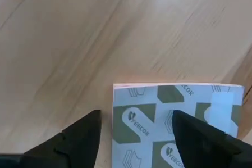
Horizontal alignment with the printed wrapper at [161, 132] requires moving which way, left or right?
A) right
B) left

A

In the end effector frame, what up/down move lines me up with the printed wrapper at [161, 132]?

Down 1.0 centimetres.

